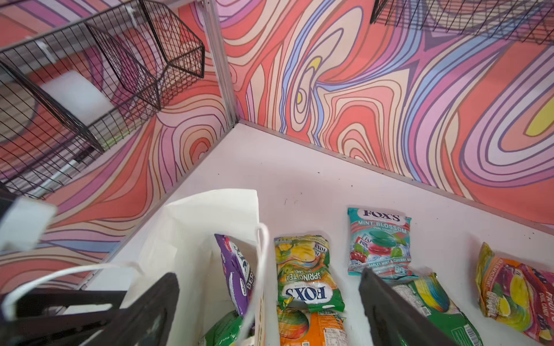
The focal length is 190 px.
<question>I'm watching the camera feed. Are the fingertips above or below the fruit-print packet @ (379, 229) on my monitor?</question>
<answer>In the photo, the fingertips are below the fruit-print packet @ (379, 229).</answer>
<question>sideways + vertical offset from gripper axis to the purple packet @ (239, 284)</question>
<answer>Shift 3.6 cm left and 17.7 cm down.</answer>
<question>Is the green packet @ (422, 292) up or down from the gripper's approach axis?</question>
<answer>Move down.</answer>
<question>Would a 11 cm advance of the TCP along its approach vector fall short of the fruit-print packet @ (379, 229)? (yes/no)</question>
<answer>yes</answer>
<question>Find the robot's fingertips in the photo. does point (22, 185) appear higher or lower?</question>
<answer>In the photo, point (22, 185) appears higher than the robot's fingertips.</answer>
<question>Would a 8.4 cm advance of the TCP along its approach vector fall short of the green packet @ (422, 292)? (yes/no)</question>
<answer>yes</answer>
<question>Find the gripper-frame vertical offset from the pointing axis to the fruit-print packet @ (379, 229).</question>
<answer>You'd move 20.9 cm down.</answer>
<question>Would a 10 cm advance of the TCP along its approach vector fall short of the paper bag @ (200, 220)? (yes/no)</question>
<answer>yes</answer>
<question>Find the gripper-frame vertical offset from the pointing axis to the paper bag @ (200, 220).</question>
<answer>The gripper should go 9.1 cm down.</answer>
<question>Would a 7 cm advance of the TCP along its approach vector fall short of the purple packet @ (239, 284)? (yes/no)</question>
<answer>yes</answer>
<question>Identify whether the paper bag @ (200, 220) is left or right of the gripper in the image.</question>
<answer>I'd say left.</answer>
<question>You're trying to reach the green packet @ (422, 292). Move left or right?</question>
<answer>The answer is right.</answer>
